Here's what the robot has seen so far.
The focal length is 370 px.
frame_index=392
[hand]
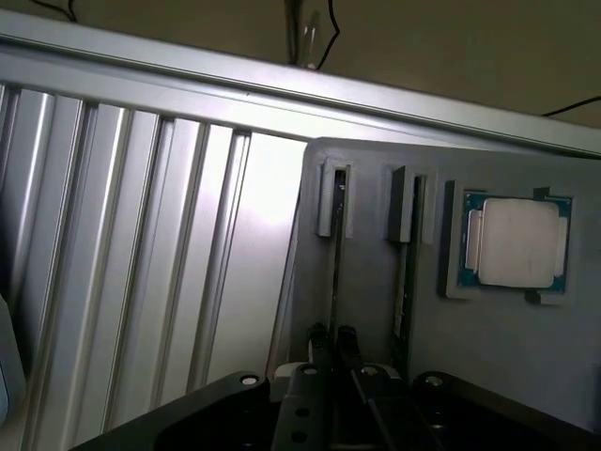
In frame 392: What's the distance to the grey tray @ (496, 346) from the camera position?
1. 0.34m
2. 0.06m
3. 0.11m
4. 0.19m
4
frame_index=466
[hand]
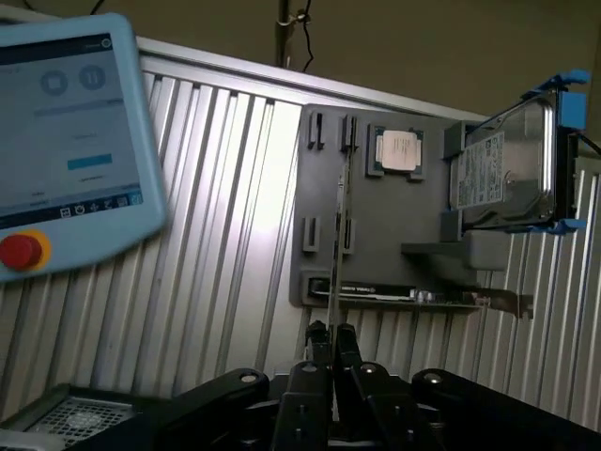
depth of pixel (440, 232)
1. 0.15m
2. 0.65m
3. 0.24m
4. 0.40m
4
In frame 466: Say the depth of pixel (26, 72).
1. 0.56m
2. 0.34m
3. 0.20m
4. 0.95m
2
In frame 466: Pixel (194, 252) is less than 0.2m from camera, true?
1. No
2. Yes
1
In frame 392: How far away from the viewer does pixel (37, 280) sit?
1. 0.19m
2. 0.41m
1
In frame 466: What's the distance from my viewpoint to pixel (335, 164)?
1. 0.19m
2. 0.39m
2
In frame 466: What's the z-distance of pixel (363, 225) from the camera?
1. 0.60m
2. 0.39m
2
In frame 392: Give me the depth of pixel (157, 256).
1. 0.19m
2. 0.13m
1
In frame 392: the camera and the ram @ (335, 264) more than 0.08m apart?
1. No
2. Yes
2
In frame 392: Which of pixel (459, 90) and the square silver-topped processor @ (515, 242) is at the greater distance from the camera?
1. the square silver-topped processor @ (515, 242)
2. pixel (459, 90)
2
